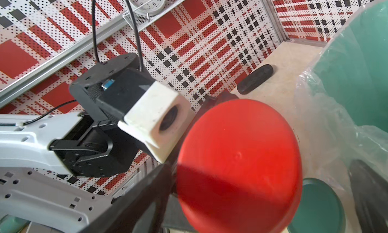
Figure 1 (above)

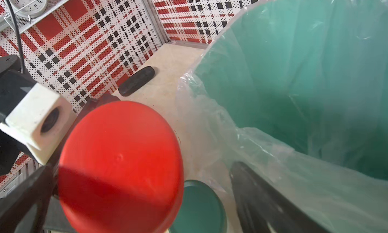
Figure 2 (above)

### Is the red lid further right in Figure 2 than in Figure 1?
No

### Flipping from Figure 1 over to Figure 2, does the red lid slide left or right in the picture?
Left

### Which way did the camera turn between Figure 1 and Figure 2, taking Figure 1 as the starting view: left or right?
Right

